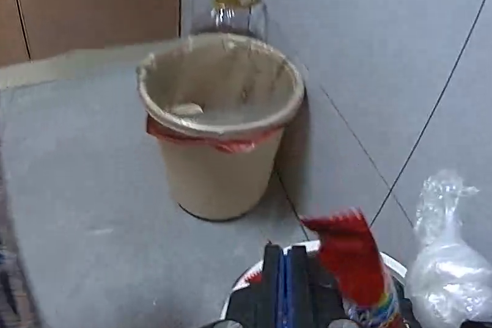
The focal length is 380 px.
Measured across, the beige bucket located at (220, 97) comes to 10 inches.
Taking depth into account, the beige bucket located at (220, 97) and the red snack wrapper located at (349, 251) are 26 inches apart.
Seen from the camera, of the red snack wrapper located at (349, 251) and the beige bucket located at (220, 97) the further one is the beige bucket.
